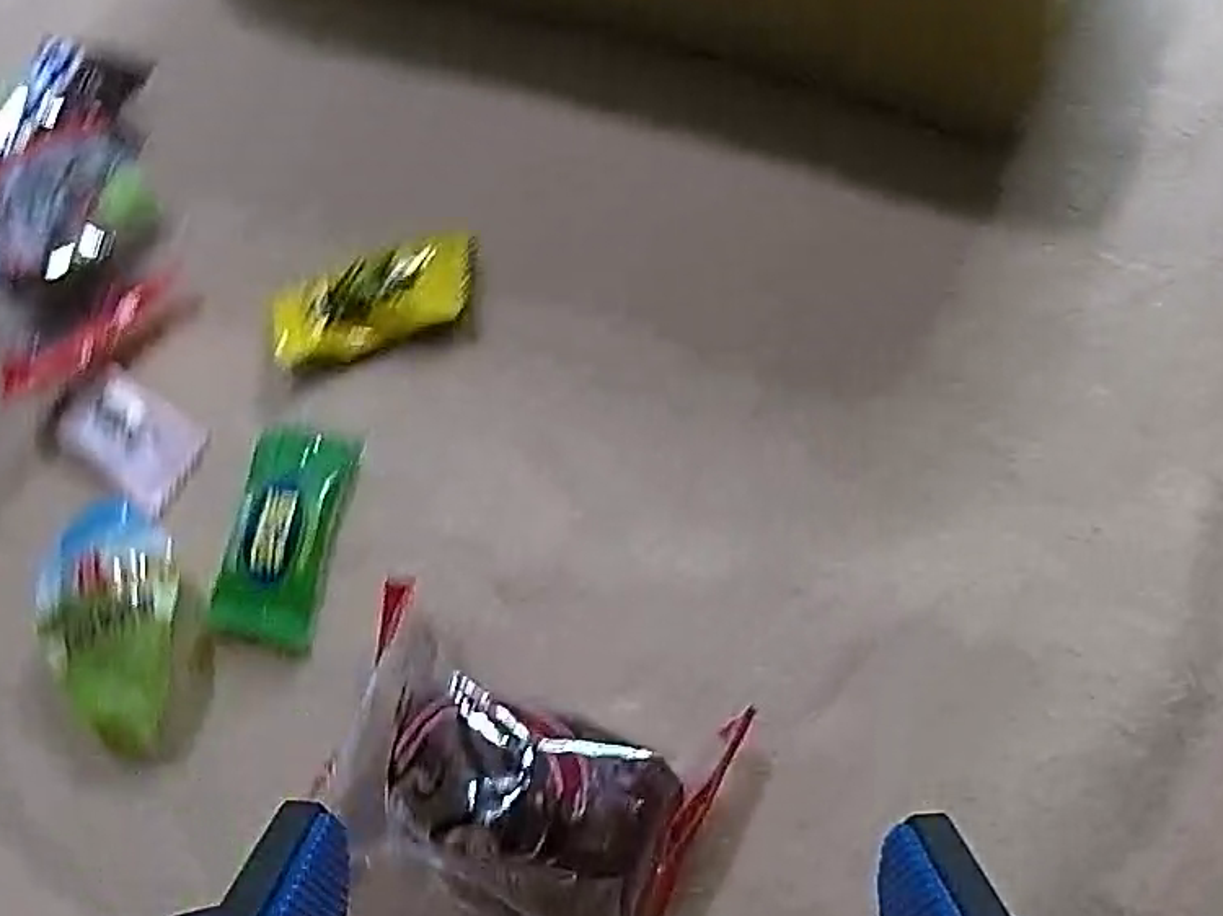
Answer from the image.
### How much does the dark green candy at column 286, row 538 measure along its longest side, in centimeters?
5.1 cm

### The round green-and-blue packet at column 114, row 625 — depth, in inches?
7.9 in

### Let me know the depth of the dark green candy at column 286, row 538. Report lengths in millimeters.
217 mm

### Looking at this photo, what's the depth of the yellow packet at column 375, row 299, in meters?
0.229 m

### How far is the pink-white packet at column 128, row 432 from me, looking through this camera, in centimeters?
23.2 cm

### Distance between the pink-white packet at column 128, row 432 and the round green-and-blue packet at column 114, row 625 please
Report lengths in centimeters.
5.7 cm

